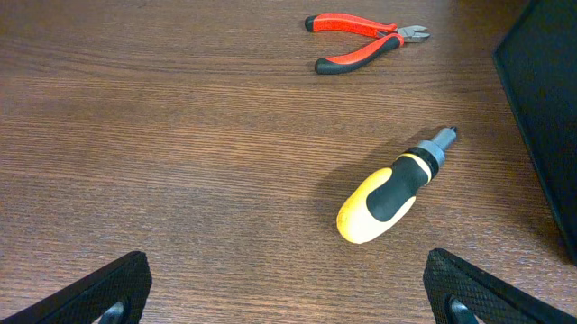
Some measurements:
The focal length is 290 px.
<question>The spot at column 49, row 159 — depth in inches? Roughly is fine. Number only.</question>
<answer>9</answer>
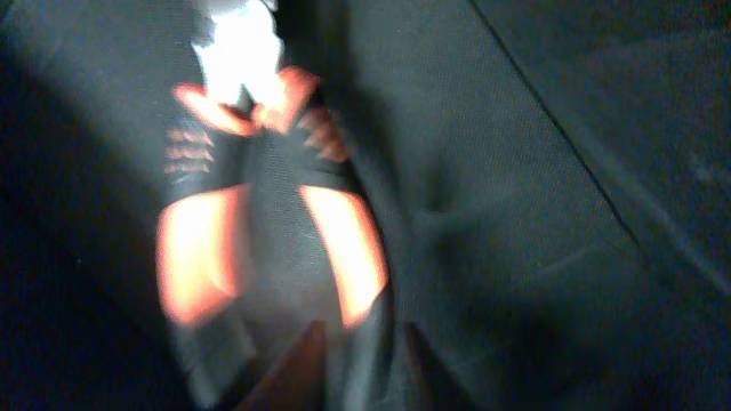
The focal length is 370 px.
<question>The spot at column 260, row 309 — depth in inches? Roughly is fine. Number only.</question>
<answer>6</answer>
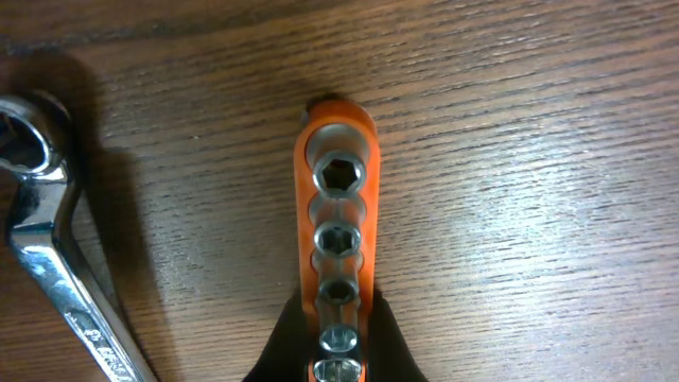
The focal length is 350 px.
<question>The spot at column 665, row 160 — depth in inches? Roughly is fine. Number only.</question>
<answer>3</answer>
